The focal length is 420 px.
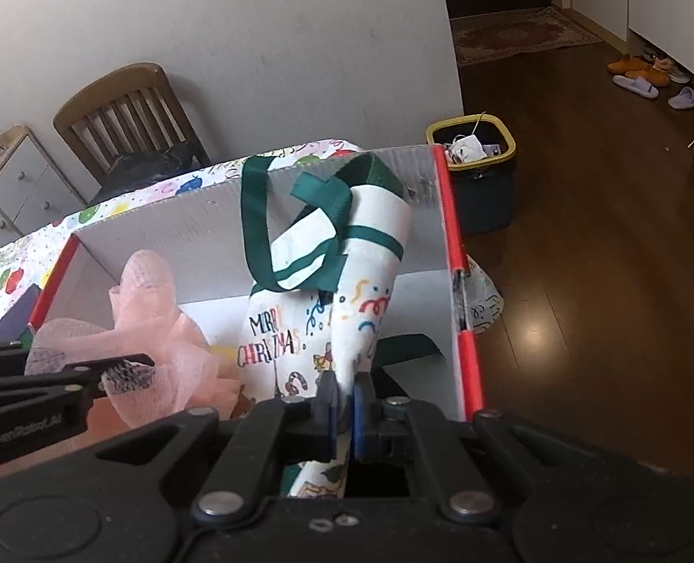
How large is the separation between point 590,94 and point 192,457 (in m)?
2.04

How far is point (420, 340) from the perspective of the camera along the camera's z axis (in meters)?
0.26

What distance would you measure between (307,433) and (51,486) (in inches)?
2.25

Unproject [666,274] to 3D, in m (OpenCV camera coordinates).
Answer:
(0.925, -0.020, 0.978)

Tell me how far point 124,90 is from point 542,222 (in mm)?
1273

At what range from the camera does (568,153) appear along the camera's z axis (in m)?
1.36

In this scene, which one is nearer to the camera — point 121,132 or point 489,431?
point 489,431

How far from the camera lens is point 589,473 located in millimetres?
58

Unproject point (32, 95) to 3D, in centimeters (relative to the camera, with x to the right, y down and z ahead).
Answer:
(-94.5, -55.9, 92.6)

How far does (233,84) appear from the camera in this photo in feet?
3.42

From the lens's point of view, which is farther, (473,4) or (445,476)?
(473,4)

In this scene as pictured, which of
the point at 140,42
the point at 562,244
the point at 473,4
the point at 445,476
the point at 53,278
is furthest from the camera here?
the point at 473,4

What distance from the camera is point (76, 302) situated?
0.899ft

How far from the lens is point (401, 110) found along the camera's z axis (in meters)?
1.16

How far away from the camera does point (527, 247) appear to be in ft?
3.84

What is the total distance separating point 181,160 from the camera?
101.0cm

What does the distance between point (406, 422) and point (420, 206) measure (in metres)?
0.18
